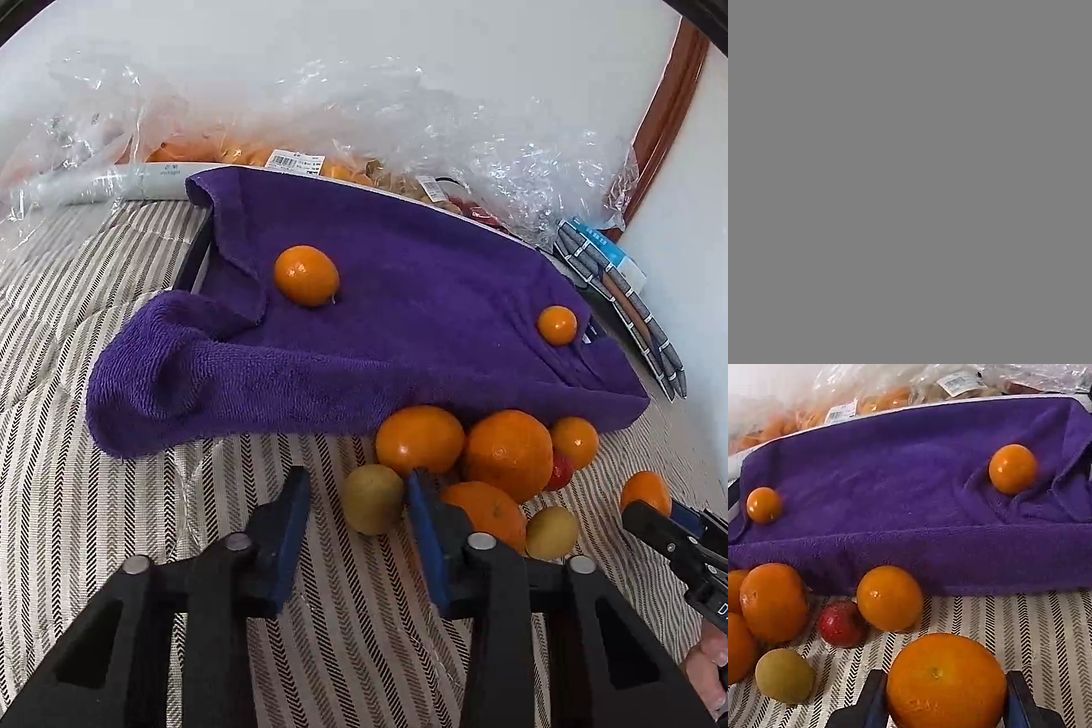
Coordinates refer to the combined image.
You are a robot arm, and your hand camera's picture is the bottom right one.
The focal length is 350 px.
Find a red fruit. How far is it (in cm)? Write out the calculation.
Pixel: (842, 624)
Edge pixels: (829, 603), (853, 647)
Span in pixels = √((853 - 829)² + (647 - 603)²) = 50 px
Physical span ≈ 2.4 cm
Depth = focal length · physical span / span in pixels = 350 · 2.4 / 50 = 16.8 cm
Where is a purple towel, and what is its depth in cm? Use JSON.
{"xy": [917, 511], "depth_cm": 23.1}
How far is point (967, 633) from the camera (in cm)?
16.0
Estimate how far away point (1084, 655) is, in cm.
14.1
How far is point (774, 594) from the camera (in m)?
0.160
